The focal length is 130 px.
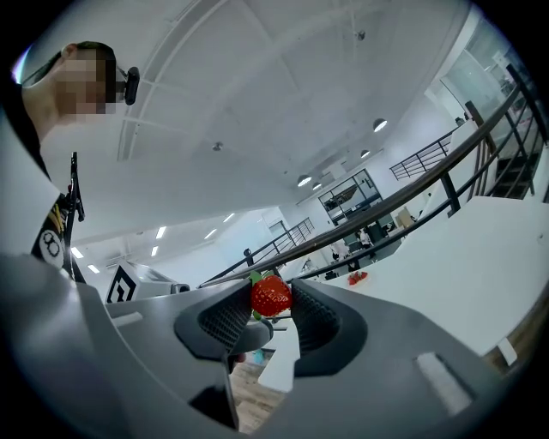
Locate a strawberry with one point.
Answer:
(271,294)

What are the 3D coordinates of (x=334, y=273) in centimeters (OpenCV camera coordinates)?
(275.2, 257.8, 529.9)

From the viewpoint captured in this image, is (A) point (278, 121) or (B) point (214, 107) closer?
(B) point (214, 107)

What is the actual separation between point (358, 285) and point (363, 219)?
0.379m

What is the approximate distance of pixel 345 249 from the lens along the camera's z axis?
7.414 metres

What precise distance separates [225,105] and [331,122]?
12.019 ft

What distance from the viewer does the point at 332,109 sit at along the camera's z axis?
3.216 meters

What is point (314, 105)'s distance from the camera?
2.905m

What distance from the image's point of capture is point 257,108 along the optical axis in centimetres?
233.3

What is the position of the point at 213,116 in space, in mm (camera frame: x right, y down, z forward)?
(-1156, -1942, 1977)

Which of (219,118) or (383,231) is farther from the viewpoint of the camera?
(383,231)

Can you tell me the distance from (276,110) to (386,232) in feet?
29.413

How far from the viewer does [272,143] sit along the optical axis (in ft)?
11.248

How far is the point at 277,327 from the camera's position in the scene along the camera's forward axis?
1205 mm

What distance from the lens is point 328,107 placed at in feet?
10.225

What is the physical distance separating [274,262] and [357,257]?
617 millimetres

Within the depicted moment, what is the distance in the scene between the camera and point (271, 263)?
1037 mm

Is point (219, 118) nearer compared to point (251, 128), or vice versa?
point (219, 118)
